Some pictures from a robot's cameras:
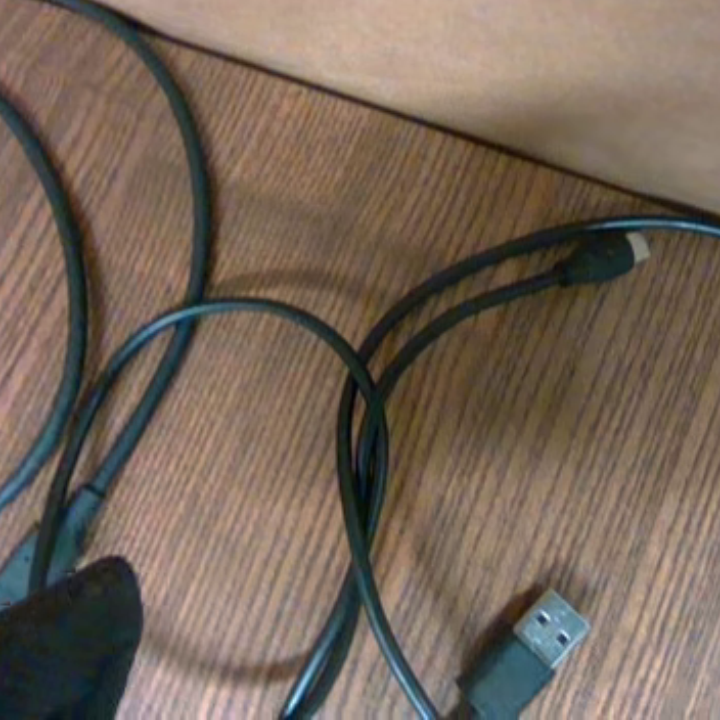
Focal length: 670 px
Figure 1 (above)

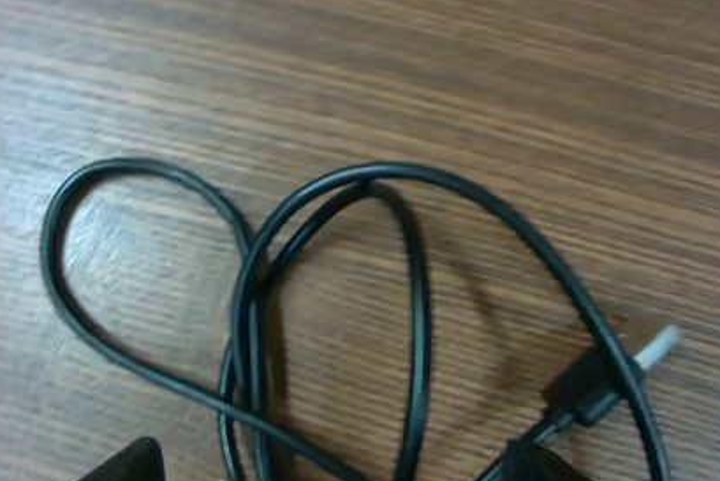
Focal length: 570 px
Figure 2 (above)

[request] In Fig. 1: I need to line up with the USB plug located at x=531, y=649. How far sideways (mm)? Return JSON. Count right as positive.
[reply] {"right_mm": 15}
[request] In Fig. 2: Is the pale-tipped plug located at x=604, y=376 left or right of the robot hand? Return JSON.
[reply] {"value": "right"}
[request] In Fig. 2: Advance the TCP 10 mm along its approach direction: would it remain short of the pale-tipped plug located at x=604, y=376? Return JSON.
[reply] {"value": true}
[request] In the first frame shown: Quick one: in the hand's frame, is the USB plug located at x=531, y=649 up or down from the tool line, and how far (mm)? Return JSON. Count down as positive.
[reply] {"down_mm": 49}
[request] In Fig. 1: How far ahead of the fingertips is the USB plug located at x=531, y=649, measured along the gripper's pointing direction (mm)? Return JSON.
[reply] {"value_mm": 33}
